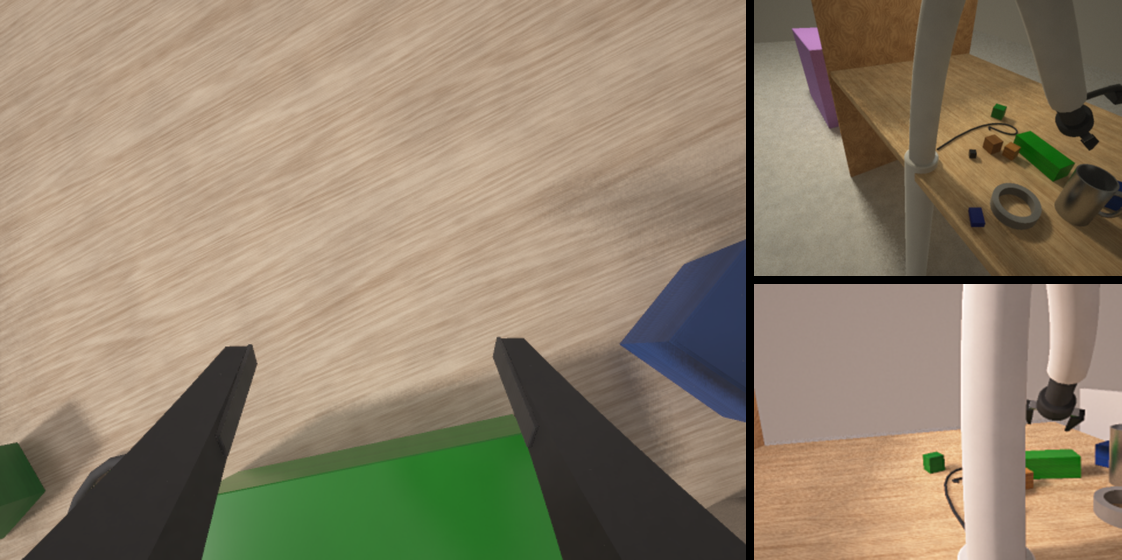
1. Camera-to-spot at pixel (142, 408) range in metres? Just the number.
0.240
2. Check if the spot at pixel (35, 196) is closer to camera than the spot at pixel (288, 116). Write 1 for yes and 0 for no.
0
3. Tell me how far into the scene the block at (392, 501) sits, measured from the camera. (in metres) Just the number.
0.154
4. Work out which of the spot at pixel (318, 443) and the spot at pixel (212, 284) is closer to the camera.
spot at pixel (318, 443)
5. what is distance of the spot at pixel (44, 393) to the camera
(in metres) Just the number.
0.259
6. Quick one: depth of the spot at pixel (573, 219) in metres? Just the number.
0.203
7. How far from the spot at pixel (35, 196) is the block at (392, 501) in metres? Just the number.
0.336
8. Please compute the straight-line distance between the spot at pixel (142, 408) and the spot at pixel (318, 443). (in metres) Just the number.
0.118
